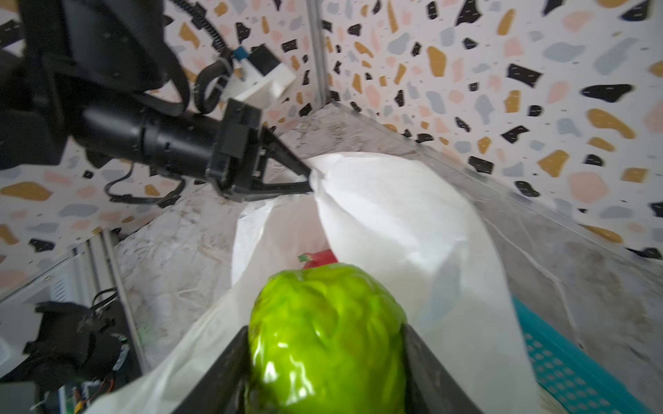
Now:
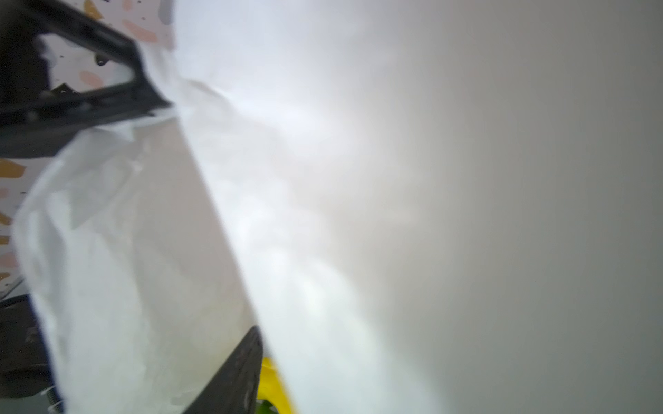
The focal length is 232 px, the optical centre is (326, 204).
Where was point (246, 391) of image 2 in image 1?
on the gripper
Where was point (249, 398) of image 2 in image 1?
on the gripper
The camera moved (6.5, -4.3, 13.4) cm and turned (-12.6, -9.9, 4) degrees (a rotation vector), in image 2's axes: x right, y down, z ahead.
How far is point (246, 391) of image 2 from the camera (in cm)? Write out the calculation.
In image 1: it moves with the camera, so can't triangulate
Depth by eye ≈ 7.6 cm
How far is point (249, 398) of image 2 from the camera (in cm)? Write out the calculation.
In image 1: it moves with the camera, so can't triangulate
Depth by eye ≈ 8.1 cm
